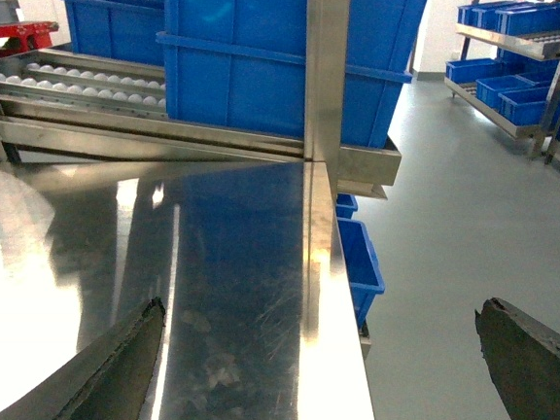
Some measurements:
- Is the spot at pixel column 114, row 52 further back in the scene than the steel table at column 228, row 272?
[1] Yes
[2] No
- [1] Yes
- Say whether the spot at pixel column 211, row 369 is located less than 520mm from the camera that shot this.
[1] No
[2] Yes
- [2] Yes
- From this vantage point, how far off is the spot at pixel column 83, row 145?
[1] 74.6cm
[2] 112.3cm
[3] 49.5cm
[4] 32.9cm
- [1] 74.6cm
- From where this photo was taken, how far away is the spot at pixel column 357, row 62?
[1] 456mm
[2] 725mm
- [2] 725mm
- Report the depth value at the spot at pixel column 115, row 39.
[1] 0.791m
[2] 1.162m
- [2] 1.162m
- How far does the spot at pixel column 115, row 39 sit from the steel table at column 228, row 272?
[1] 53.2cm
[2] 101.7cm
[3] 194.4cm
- [2] 101.7cm
